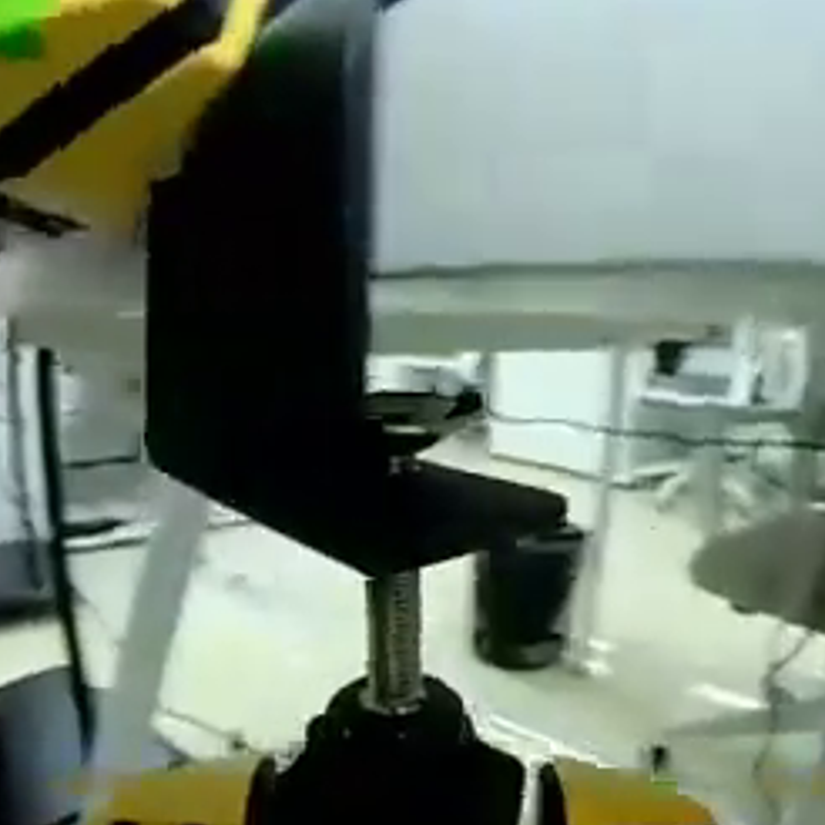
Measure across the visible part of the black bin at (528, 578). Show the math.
Physical size: about 19.7 cm
Edge pixels: (476, 584), (568, 602)
Size in the image = sqrt((568 - 476)^2 + (602 - 584)^2) = 94 px
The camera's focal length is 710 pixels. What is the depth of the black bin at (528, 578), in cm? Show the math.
Distance from the camera = focal length * physical size / size in the image = 710 * 19.7 / 94 = 148.8 cm
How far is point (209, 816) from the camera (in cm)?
8.0
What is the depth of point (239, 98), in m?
0.066
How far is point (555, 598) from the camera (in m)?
1.417
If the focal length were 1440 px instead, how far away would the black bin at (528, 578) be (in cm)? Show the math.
Distance from the camera = focal length * physical size / size in the image = 1440 * 19.7 / 94 = 301.8 cm
